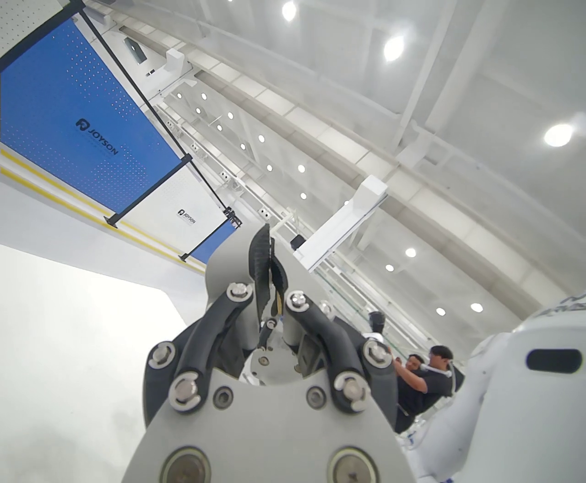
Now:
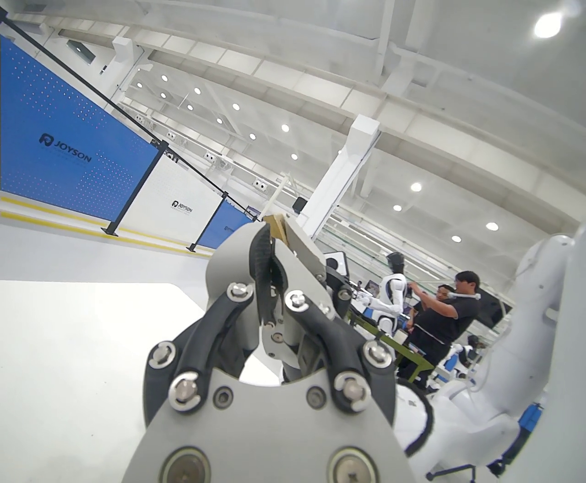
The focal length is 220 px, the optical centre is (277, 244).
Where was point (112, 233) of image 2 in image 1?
[113, 224]
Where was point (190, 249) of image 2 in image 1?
[182, 258]
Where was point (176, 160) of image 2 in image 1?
[192, 170]
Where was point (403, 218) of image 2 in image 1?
[393, 279]
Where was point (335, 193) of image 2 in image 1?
[334, 239]
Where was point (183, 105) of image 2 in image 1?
[213, 124]
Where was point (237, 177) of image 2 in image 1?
[245, 201]
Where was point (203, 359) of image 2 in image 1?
on the gripper
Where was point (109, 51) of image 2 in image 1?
[161, 59]
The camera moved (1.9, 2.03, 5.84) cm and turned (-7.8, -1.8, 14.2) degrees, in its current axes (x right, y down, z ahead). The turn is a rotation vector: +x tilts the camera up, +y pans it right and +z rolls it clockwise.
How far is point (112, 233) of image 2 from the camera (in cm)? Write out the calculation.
Match in image 1: (113, 224)
Lens distortion: small
With the camera's turn undone = (113, 224) rotated by (7.8, 1.8, -14.2) degrees = (119, 234)
Disparity in x = 119 - 112 = 7 px, too small to triangulate
Depth: about 235.7 cm
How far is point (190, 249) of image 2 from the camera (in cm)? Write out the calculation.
Match in image 1: (182, 258)
Lens distortion: small
With the camera's turn undone = (182, 258) rotated by (7.8, 1.8, -14.2) degrees = (193, 250)
Disparity in x = 193 - 190 = 3 px, too small to triangulate
Depth: about 368.2 cm
